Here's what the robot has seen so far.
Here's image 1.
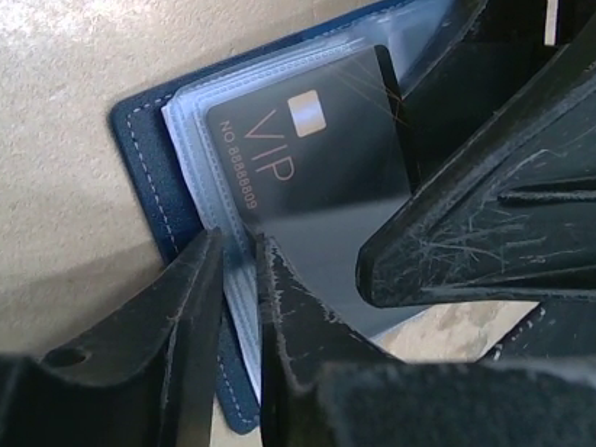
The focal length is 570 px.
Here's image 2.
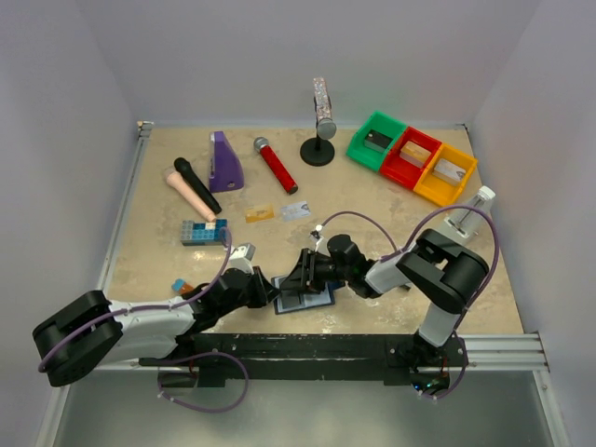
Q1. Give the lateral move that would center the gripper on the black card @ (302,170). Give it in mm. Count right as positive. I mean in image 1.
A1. 18

